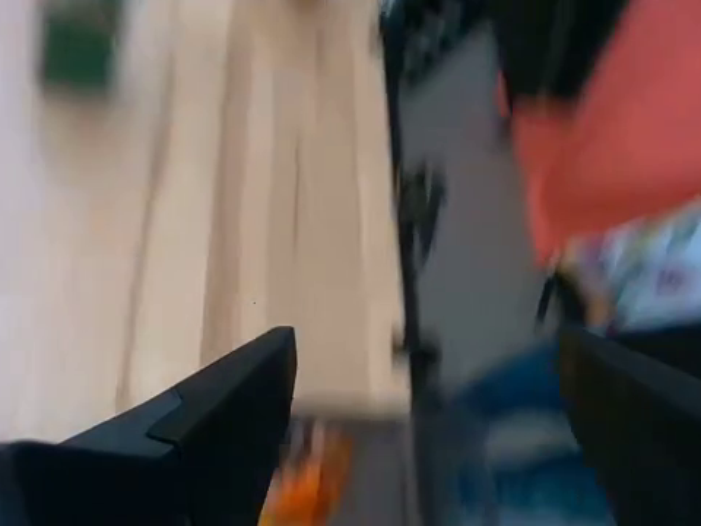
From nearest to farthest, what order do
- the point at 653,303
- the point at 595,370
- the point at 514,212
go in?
the point at 595,370
the point at 653,303
the point at 514,212

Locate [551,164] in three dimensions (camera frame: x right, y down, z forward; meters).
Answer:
(0.941, -0.461, 2.165)

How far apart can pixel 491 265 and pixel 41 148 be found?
171.9 centimetres

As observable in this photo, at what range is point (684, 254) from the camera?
5.054ft

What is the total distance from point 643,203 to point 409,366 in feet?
5.722

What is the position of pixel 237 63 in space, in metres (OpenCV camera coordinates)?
(-0.100, -0.178, 0.428)

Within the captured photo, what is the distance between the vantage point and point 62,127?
1.052ft

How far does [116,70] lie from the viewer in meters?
0.358

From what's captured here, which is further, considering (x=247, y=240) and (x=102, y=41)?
(x=247, y=240)

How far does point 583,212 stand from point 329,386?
1920mm

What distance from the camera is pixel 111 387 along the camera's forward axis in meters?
0.283

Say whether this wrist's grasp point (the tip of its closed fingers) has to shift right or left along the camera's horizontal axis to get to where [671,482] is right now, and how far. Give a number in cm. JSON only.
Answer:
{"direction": "right", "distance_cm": 3.1}

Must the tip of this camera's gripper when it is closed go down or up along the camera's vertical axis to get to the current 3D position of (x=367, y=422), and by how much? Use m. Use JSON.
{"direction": "down", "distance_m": 0.107}

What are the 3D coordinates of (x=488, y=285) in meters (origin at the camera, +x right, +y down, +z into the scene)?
(0.531, 0.087, 1.788)

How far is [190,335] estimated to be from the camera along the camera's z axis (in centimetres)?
32.0

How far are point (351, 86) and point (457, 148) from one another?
1.628 metres

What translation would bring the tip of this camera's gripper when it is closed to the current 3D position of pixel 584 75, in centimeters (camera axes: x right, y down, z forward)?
(7.6, -9.4, 7.2)

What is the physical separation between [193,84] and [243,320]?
0.200 metres

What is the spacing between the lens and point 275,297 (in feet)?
1.203

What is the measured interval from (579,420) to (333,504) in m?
0.285

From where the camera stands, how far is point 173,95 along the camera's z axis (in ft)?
1.241

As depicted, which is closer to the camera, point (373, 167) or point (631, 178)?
point (373, 167)

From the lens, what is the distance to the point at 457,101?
7.178 ft

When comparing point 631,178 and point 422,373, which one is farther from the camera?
point 631,178

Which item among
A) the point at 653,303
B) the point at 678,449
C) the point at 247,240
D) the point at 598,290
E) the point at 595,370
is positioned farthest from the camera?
the point at 598,290

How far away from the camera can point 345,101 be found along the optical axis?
496mm

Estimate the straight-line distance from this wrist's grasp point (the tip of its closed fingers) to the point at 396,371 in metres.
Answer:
0.309
